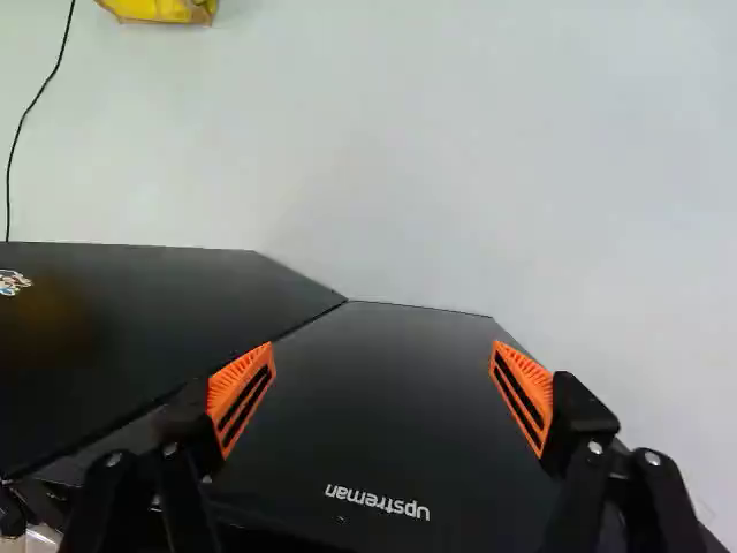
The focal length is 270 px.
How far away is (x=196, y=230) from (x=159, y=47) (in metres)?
0.687

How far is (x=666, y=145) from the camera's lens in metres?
0.743

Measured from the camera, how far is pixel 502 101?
803 millimetres

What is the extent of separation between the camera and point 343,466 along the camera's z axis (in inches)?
8.12

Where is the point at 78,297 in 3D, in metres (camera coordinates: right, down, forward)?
(-0.389, 0.011, 0.344)

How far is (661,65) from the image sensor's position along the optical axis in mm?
720

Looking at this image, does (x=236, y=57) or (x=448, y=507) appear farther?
(x=236, y=57)

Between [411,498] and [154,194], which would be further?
[154,194]

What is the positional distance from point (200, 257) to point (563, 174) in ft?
3.362

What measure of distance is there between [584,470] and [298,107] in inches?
43.66

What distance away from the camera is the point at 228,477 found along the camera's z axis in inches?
7.44

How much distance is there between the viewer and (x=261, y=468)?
199 mm

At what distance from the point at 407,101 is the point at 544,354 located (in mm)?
895

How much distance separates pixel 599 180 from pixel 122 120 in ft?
5.531

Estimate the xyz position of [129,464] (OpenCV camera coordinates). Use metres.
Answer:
(-0.094, 0.066, 0.100)

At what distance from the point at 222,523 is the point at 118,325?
302 millimetres

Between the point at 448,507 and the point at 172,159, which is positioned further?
the point at 172,159

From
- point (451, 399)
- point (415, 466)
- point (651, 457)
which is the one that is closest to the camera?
point (651, 457)

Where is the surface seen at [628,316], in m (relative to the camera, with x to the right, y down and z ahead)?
(0.738, 0.080, 0.806)

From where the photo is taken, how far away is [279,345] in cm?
46.0

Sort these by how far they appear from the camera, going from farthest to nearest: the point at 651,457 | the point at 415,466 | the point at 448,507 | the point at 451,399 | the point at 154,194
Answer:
the point at 154,194, the point at 451,399, the point at 415,466, the point at 448,507, the point at 651,457

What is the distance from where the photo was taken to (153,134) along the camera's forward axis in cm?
101.4

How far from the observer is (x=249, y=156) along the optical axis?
3.146 ft
